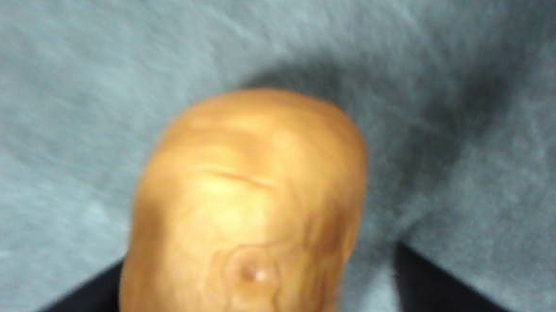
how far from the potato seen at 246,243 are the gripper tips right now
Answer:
That's about 50 mm.
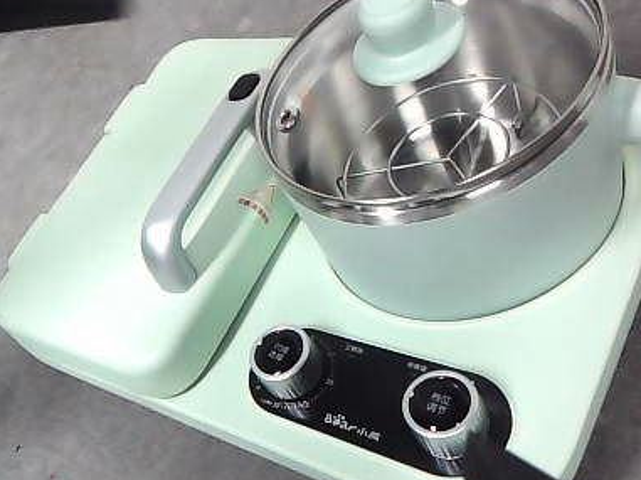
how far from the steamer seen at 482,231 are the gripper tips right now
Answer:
That's about 223 mm.
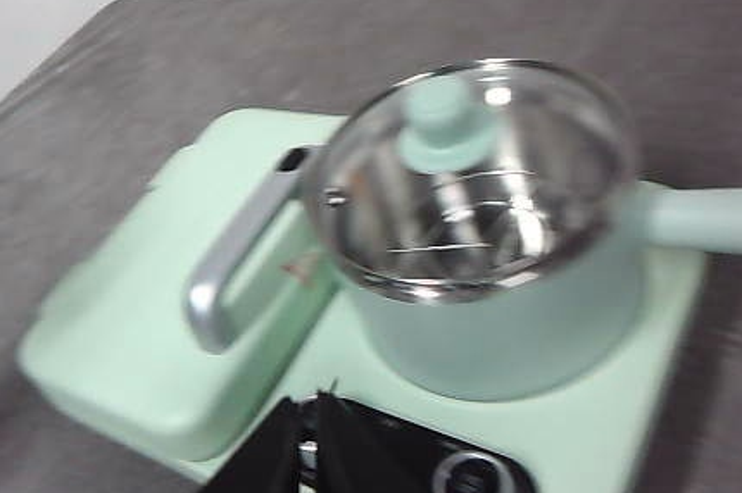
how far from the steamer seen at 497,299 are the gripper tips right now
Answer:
That's about 220 mm.
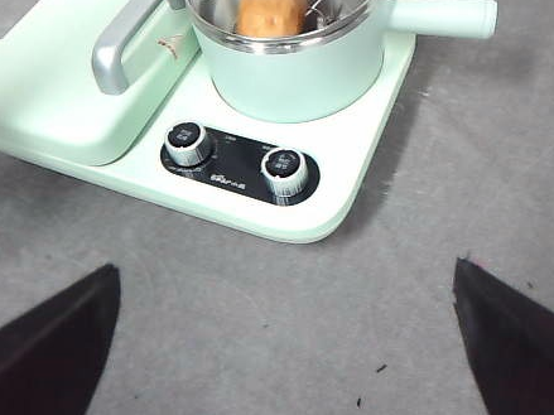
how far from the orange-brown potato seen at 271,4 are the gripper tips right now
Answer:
That's about 335 mm.
